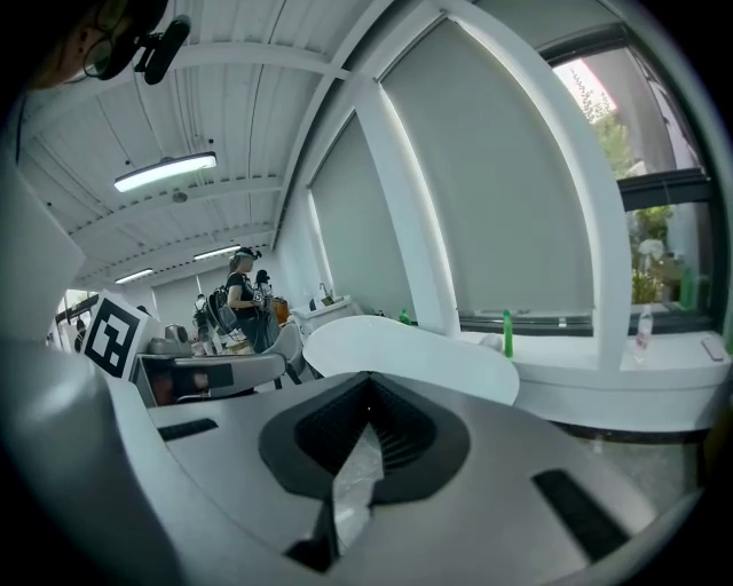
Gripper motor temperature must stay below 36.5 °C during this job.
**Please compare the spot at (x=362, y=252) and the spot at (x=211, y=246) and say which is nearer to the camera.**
Of the spot at (x=211, y=246) and the spot at (x=362, y=252), the one nearer the lens is the spot at (x=362, y=252).

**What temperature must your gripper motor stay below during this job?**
My gripper motor must stay below 36.5 °C.

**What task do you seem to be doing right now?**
Gripping a thin, shiny, translucent item

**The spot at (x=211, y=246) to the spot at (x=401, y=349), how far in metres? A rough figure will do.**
The distance separating the spot at (x=211, y=246) and the spot at (x=401, y=349) is roughly 4.3 m.

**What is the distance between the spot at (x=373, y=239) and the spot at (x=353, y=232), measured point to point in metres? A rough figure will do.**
The vector from the spot at (x=373, y=239) to the spot at (x=353, y=232) has a length of 0.3 m.

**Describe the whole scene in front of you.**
I'm in a bright room with a white ribbed ceiling, strip lights and tall windows mostly covered by grey blinds. My gripper is in the foreground, with a rounded white surface beyond it and bottles along the window ledge. A person with a backpack and headgear stands further back, and part of a face with glasses shows at the top left.

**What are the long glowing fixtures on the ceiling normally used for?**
They are normally used to light up the room.

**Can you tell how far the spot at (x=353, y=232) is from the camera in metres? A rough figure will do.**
The camera is separated from the spot at (x=353, y=232) by 1.7 m.

